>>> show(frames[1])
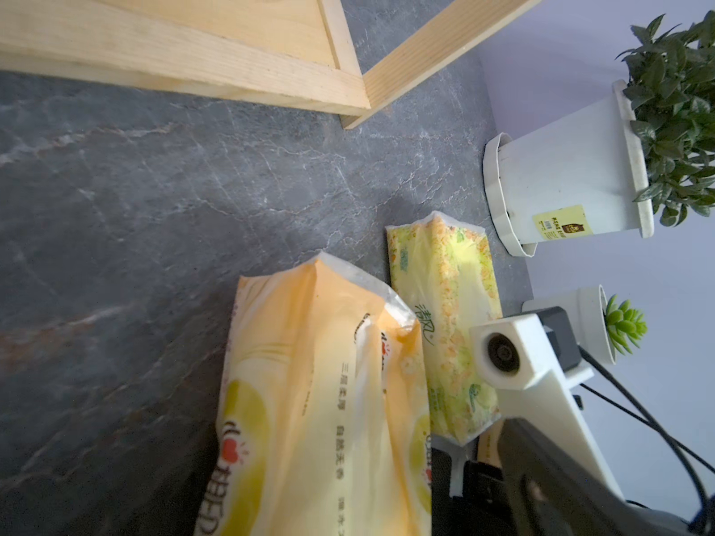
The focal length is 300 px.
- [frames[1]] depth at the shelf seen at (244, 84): 12.0 centimeters
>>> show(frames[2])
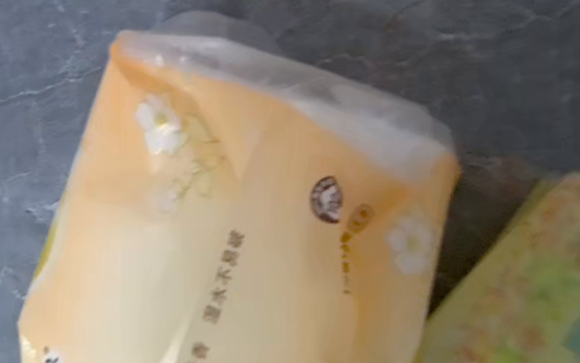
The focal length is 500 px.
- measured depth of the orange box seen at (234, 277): 11.9 centimeters
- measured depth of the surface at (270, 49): 16.8 centimeters
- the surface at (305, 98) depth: 12.9 centimeters
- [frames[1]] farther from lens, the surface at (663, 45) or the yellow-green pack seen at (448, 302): the surface at (663, 45)
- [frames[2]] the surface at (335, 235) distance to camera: 12.4 centimeters
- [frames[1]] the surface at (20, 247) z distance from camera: 8.5 centimeters
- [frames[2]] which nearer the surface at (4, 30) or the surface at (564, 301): the surface at (564, 301)
